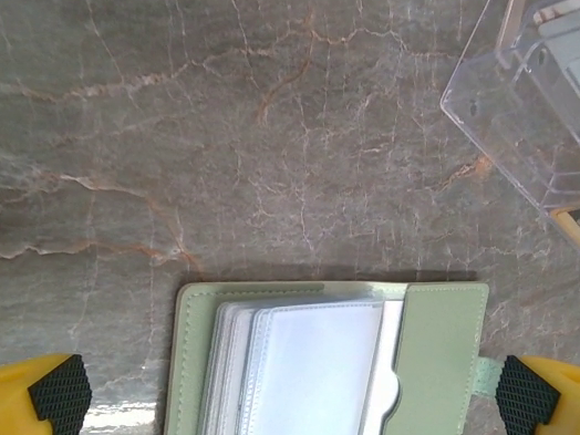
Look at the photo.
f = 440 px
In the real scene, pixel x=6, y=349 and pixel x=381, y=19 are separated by 16.8 cm, point to point.
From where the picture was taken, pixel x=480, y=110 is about 20.5 cm away.
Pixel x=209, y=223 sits 14.5 cm from the camera.
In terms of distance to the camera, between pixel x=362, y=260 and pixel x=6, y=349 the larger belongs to pixel x=362, y=260.
